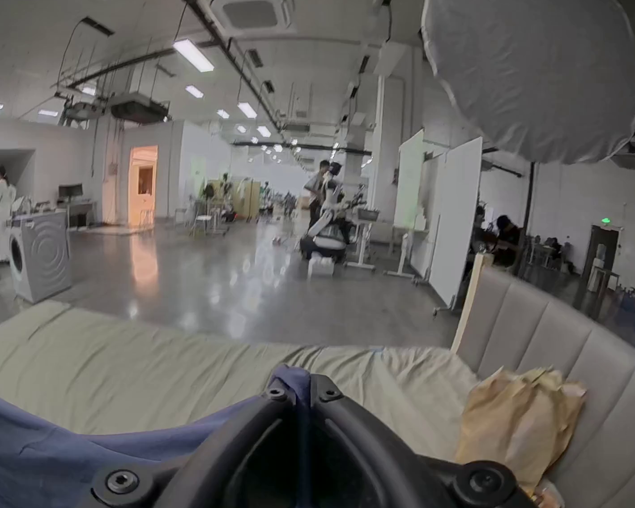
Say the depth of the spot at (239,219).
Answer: 669 centimeters
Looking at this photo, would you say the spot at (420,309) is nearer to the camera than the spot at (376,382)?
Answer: no
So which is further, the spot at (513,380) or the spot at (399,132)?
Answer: the spot at (399,132)
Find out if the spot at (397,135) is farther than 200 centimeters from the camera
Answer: yes
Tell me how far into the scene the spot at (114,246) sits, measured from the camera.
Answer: 378 centimeters
